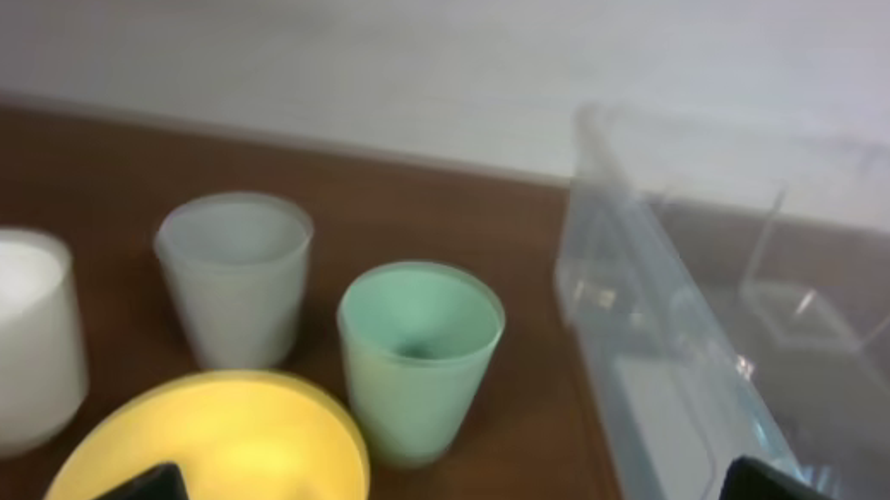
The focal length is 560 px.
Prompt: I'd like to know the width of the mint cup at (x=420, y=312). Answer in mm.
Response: about 70 mm

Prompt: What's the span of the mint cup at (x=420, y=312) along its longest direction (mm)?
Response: about 99 mm

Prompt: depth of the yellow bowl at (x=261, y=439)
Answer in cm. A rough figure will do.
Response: about 27 cm

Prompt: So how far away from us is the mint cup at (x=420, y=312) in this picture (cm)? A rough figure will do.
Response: about 31 cm

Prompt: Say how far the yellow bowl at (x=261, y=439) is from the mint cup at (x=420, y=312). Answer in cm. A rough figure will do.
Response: about 10 cm

